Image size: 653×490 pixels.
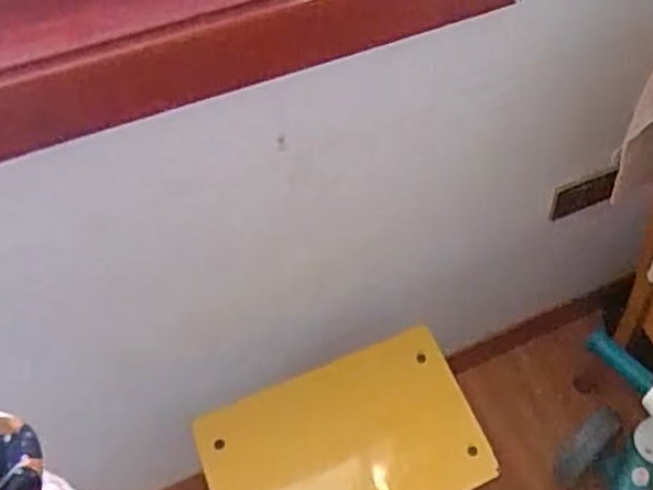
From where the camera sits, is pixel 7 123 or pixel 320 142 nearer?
pixel 7 123

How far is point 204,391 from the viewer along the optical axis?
1097 millimetres

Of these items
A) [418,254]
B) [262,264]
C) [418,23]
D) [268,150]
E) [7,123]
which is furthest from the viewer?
[418,254]

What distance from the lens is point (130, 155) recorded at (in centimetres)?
75.3

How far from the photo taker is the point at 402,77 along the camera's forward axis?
80.0 centimetres

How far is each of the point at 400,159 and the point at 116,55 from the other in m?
0.383

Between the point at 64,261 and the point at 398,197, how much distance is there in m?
0.399

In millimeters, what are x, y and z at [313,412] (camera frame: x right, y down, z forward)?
(-15, 223, 1029)

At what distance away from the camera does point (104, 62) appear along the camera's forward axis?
25.60 inches

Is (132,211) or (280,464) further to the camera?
(280,464)

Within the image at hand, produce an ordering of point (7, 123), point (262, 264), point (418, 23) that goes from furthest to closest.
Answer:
point (262, 264) → point (418, 23) → point (7, 123)

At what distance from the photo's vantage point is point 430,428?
0.993m

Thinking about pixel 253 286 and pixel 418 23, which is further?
pixel 253 286

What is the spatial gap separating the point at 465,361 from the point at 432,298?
1.107 feet

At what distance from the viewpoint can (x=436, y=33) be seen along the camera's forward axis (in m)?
0.747

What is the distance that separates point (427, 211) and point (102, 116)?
48.0cm

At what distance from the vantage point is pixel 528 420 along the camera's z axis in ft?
4.500

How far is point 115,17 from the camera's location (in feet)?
2.215

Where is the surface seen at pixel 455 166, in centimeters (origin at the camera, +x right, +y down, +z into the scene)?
(16.6, -10.0, 96.8)

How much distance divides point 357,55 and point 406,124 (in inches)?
6.41

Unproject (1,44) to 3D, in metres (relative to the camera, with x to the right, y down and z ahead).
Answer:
(-0.245, -0.154, 0.647)

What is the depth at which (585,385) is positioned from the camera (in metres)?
1.334

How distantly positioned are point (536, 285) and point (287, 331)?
0.403 metres
